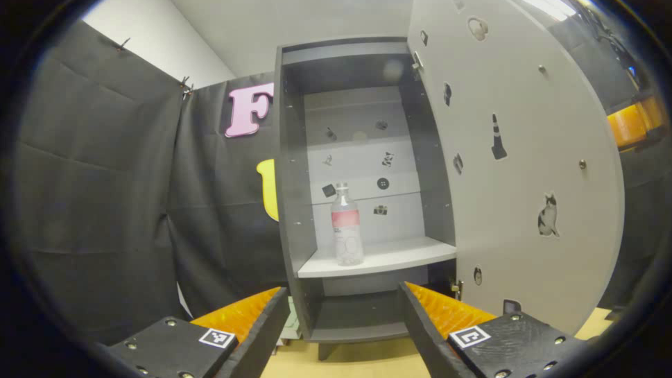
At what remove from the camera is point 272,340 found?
0.324ft

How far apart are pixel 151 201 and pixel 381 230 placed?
1052mm

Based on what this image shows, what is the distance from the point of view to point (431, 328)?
8.2cm

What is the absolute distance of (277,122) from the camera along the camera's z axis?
1.540ft

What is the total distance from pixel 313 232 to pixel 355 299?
29.5cm

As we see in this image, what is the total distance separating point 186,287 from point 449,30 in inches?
58.84

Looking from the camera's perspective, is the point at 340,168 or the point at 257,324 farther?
the point at 340,168

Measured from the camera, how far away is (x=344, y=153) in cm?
77.4

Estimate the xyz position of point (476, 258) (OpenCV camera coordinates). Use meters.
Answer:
(0.249, 0.145, 0.320)

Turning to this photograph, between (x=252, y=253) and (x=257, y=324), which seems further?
(x=252, y=253)

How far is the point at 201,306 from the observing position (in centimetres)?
87.3

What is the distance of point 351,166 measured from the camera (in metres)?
0.765

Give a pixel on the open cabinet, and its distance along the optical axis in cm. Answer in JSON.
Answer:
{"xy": [289, 202], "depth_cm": 48.5}

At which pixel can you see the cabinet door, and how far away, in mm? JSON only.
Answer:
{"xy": [523, 155], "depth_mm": 188}

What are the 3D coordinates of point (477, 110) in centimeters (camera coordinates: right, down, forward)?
(22.1, -13.6, 27.5)

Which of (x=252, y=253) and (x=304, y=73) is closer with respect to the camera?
(x=304, y=73)

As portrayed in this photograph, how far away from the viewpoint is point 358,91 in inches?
31.85

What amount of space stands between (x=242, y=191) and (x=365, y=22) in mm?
2294

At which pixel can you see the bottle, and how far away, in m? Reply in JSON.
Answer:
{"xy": [347, 225], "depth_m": 0.488}

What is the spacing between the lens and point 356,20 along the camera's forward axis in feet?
5.556
